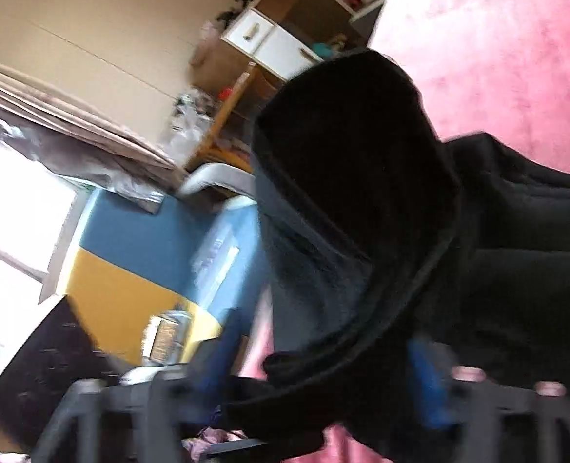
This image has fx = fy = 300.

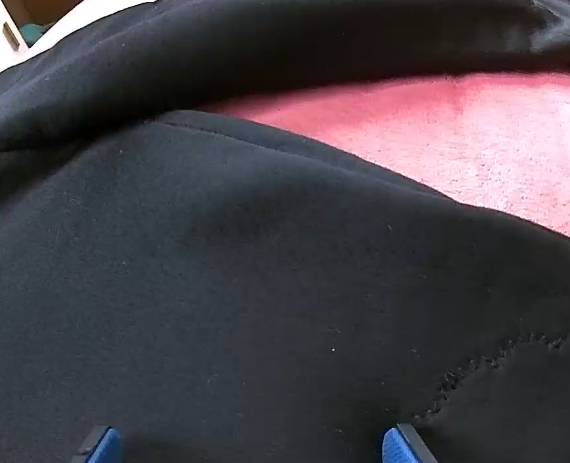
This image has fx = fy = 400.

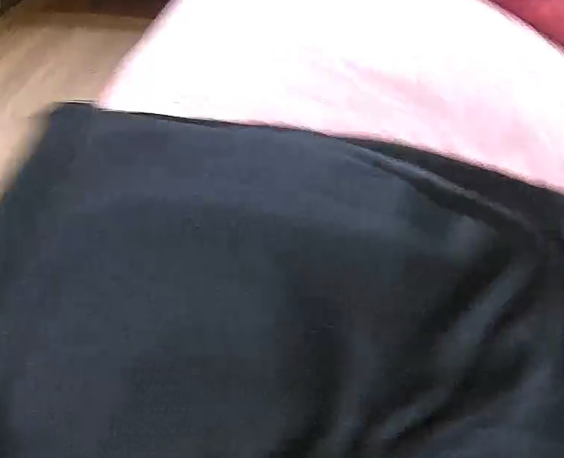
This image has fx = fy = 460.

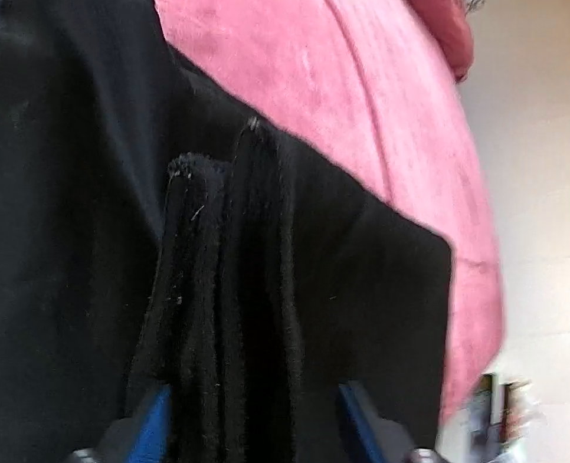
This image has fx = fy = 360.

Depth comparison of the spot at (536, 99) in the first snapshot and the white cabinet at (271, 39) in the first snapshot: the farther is the white cabinet at (271, 39) in the first snapshot.
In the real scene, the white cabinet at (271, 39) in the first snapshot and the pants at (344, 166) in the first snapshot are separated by 152 cm, point to point.
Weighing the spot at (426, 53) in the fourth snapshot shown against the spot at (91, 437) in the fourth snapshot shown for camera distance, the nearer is the spot at (91, 437) in the fourth snapshot shown.
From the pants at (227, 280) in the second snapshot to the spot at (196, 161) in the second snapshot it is 6 cm.
